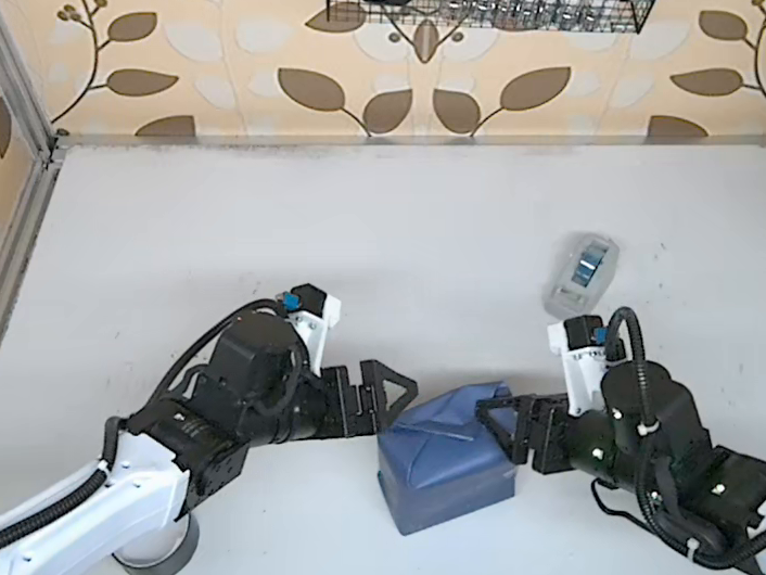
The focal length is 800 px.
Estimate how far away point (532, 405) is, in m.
0.738
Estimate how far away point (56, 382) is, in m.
0.983
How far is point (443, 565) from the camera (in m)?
0.859
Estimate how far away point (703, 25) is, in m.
1.100
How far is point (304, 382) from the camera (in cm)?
74.1
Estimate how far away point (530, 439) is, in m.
0.742
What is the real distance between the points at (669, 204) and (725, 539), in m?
0.667
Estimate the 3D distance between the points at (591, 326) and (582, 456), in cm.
11.9
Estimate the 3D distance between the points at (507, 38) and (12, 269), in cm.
76.5
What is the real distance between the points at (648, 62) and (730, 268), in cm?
31.2
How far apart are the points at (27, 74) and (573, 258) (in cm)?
82.4
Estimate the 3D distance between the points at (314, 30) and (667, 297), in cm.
59.8
